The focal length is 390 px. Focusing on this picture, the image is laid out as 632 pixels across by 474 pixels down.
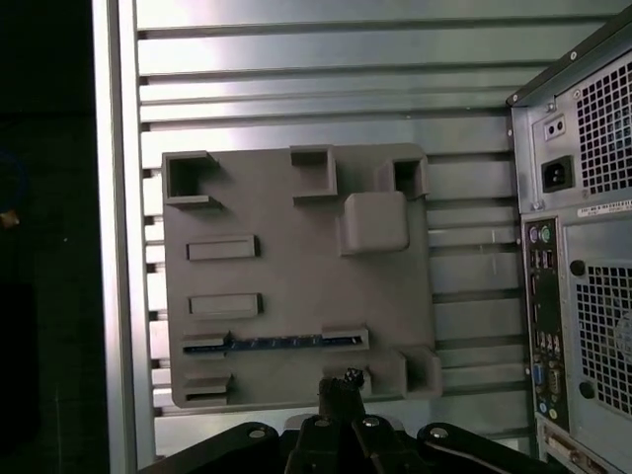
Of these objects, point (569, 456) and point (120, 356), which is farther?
point (120, 356)

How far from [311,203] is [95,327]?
1.04 metres

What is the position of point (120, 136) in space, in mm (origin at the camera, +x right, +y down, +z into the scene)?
(-165, -90, 332)

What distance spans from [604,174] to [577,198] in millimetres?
31

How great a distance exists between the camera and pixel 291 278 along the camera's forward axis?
321 mm

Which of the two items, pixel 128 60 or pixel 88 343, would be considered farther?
pixel 88 343

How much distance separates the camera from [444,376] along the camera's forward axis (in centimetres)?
33.0

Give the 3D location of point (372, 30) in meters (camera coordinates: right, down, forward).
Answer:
(0.051, -0.185, 0.338)

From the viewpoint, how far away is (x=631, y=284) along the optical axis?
220mm

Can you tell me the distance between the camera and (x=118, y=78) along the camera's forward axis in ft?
1.09

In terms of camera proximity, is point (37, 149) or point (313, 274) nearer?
point (313, 274)

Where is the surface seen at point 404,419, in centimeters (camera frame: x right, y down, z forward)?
(7.6, 14.9, 32.8)

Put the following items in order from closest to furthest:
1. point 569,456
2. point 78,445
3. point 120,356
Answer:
point 569,456 → point 120,356 → point 78,445

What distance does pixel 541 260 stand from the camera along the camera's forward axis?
301mm

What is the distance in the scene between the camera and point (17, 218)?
1119 mm

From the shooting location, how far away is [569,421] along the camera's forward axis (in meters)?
0.28

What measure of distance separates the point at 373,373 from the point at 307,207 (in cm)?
14.7

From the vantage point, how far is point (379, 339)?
32.2cm

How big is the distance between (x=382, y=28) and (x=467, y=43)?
0.248ft

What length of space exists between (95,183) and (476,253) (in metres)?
1.12

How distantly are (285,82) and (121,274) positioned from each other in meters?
0.21

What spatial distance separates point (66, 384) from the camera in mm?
1103

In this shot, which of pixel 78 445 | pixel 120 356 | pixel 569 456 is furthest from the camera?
pixel 78 445
